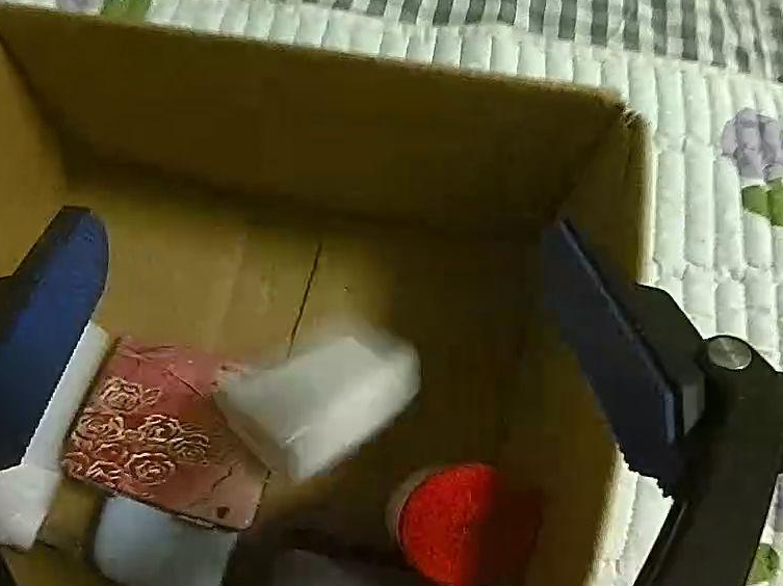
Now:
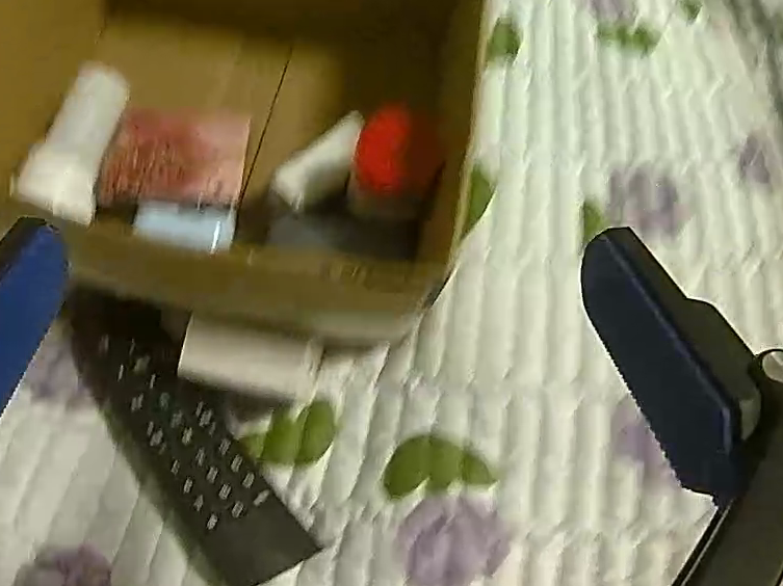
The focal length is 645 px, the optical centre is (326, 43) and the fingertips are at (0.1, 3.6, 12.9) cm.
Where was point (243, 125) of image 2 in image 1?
[252, 384]
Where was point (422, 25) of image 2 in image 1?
[514, 224]
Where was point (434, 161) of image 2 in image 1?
[526, 515]
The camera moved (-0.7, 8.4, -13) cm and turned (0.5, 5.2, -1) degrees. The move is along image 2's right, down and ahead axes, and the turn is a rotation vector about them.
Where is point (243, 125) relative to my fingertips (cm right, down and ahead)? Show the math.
Match in image 1: (252, 384)
Lens distortion: too large to triangulate
Depth ≈ 33.8 cm
Right of the camera = (x − centre x) × depth / focal length = (243 − 326) × 33.8 / 645 = -4.3 cm
Down from the camera = (y − centre y) × depth / focal length = (125 − 43) × 33.8 / 645 = 4.3 cm
Offset = (right, down, depth) − fingertips = (-4.3, 4.3, 33.8) − (0.1, 3.6, 12.9) = (-4.4, 0.7, 20.9) cm
Between the fingers? no
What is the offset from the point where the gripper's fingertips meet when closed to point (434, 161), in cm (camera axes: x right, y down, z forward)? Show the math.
Match in image 1: (526, 515)
Lens distortion: too large to triangulate
Depth ≈ 25.9 cm
Right of the camera = (x − centre x) × depth / focal length = (434 − 326) × 25.9 / 645 = 4.3 cm
Down from the camera = (y − centre y) × depth / focal length = (161 − 43) × 25.9 / 645 = 4.7 cm
Offset = (right, down, depth) − fingertips = (4.3, 4.7, 25.9) − (0.1, 3.6, 12.9) = (4.2, 1.1, 13.0) cm
Between the fingers? no
